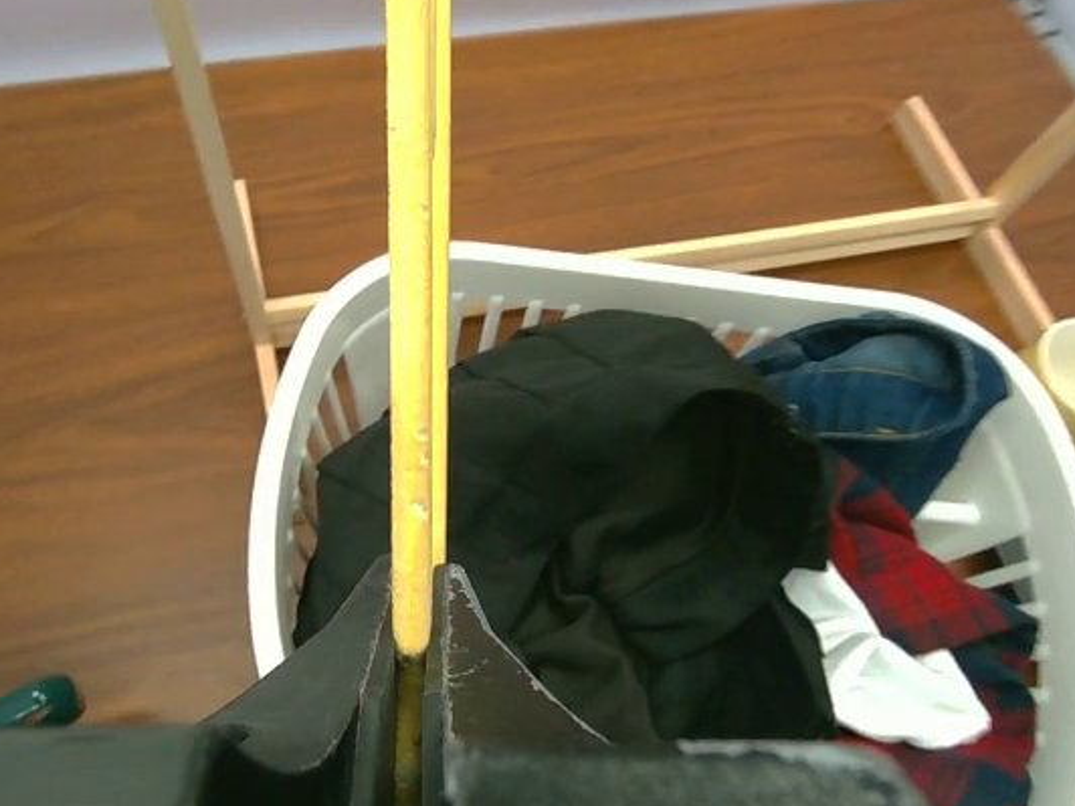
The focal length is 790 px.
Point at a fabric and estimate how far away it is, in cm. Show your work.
Position in the image: (890, 388)
Endpoints: (817, 324), (962, 443)
Span in the image = √((962 - 817)² + (443 - 324)²) = 188 px
Actual span ≈ 9.5 cm
Distance from the camera = focal length · actual span / span in the image = 790 · 9.5 / 188 = 39.9 cm
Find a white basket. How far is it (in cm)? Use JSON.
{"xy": [1021, 497], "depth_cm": 41.5}
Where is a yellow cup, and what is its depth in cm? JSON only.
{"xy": [1065, 356], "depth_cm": 50.0}
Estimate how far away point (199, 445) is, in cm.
53.3
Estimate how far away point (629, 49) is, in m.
0.727
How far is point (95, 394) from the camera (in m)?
0.542
